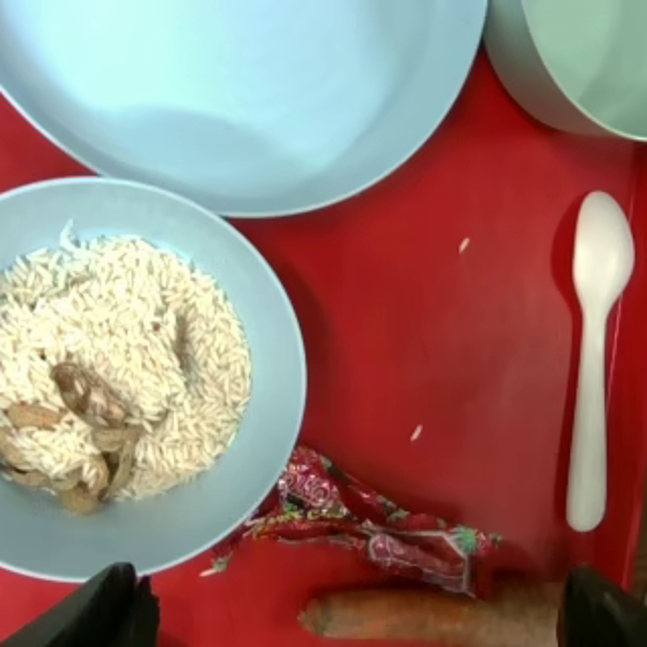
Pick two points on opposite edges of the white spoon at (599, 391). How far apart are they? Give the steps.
Real span ≈ 15.5 cm
Endpoints: (596, 525), (605, 193)
Span in pixels = √((605 - 596)² + (525 - 193)²) = 332 px
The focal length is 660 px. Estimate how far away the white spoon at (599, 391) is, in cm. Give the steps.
Depth = focal length · real span / span in pixels = 660 · 15.5 / 332 = 30.8 cm
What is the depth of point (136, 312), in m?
0.221
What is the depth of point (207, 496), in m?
0.225
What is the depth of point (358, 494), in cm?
27.3
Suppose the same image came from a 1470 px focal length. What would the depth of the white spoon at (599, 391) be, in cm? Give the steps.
Depth = focal length · real span / span in pixels = 1470 · 15.5 / 332 = 68.6 cm
